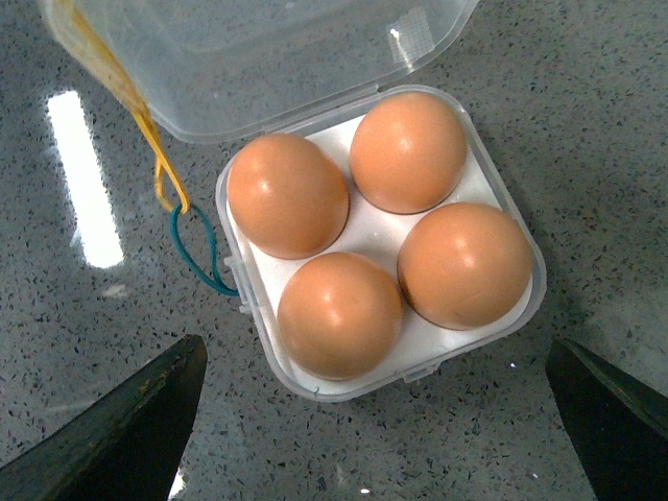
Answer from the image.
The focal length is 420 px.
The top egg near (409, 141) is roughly 0.04 m across.
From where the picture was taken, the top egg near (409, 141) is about 0.13 m away.
